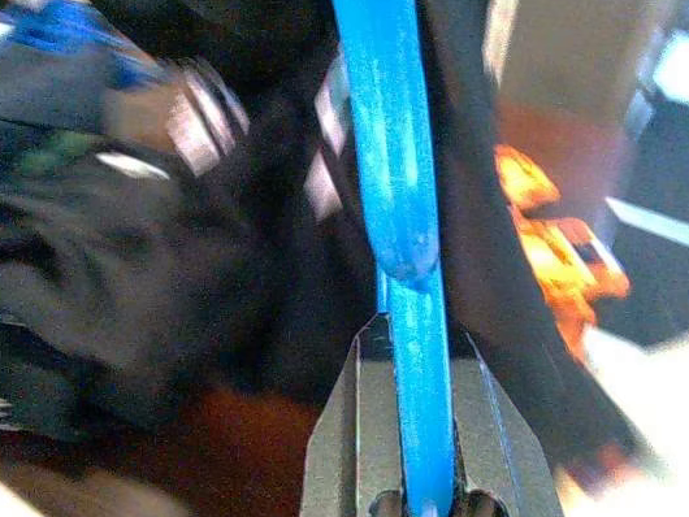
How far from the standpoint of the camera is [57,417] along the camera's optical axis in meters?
0.30

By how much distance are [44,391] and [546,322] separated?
29.0 centimetres

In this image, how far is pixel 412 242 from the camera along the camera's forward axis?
0.06m

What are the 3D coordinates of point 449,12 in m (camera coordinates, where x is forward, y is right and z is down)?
(0.089, 0.018, -0.043)

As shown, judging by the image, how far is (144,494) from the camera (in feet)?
1.05

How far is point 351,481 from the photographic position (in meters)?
0.07

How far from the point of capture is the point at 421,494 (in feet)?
0.22

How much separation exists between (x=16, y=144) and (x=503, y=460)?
0.51 metres

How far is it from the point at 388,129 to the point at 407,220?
0.01m

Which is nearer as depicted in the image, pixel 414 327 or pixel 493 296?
pixel 414 327

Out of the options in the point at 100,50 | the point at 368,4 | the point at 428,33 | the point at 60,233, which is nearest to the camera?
the point at 368,4

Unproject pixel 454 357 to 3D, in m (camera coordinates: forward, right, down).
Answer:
(0.083, 0.018, 0.016)

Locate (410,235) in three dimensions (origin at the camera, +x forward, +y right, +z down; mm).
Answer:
(64, 8, -3)

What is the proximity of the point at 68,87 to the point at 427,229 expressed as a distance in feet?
1.72

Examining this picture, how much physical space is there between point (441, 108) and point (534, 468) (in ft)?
0.20

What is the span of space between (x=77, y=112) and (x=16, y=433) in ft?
0.93

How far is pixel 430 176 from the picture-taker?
2.54 inches

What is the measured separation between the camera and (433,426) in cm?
6.5

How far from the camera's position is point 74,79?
0.50 m

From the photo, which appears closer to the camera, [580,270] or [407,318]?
[407,318]

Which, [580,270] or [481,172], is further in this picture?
[580,270]

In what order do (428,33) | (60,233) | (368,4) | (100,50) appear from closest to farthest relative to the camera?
(368,4)
(428,33)
(60,233)
(100,50)

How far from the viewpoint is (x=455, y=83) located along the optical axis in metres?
0.09
